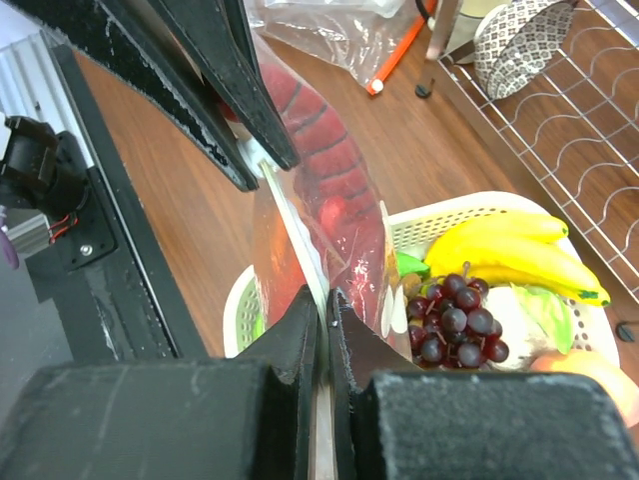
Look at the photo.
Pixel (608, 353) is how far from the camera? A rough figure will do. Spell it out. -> thirty-five centimetres
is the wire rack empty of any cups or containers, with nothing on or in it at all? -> no, there's a patterned item on it.
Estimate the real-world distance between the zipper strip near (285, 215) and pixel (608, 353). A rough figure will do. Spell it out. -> thirty-seven centimetres
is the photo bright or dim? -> it's bright and well lit.
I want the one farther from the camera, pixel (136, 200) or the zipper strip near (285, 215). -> pixel (136, 200)
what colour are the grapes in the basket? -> the grapes are a dark purple.
